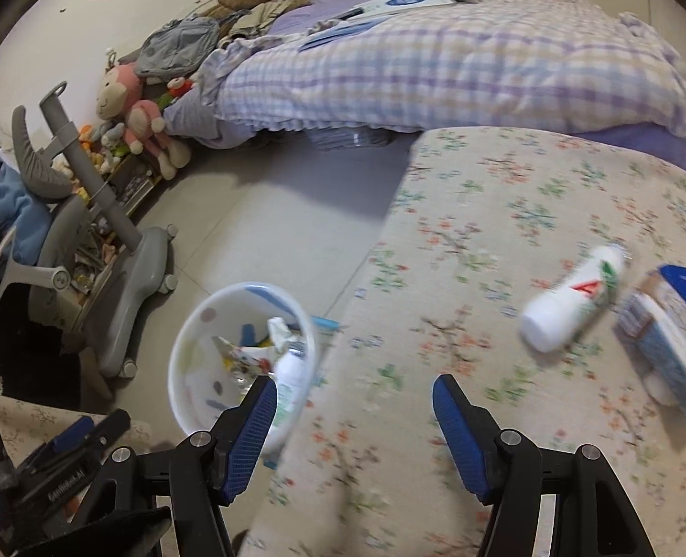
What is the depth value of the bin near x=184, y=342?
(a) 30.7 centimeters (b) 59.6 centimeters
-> a
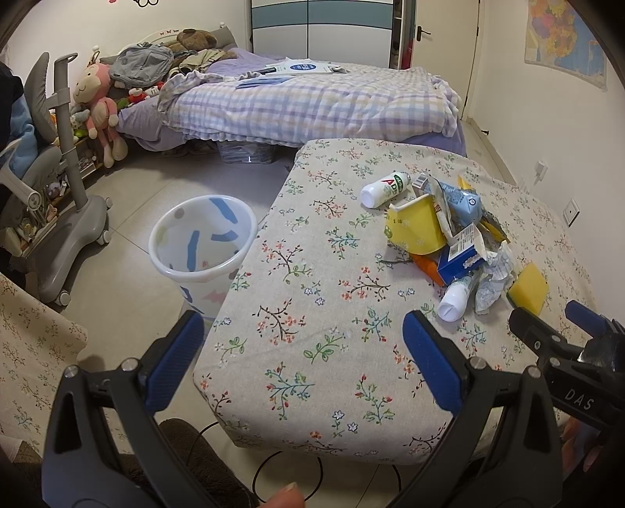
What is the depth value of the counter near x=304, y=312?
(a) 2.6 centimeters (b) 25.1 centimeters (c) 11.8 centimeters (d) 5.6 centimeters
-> b
